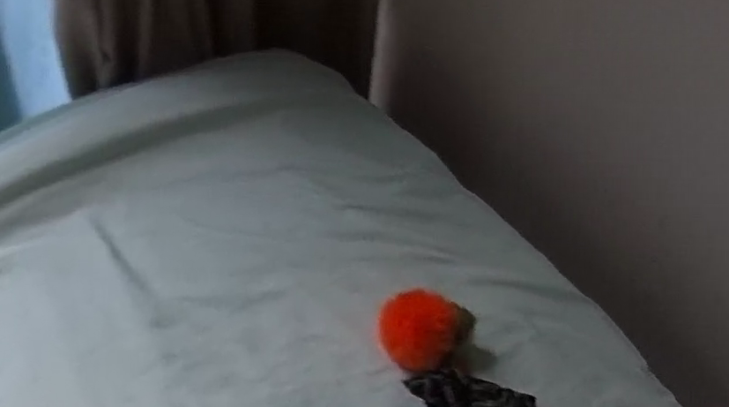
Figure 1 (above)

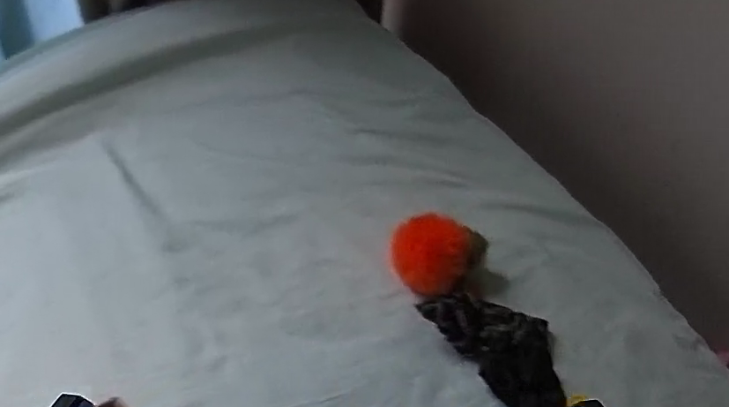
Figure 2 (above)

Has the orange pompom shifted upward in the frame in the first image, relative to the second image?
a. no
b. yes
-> a.
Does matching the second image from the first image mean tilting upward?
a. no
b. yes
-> a.
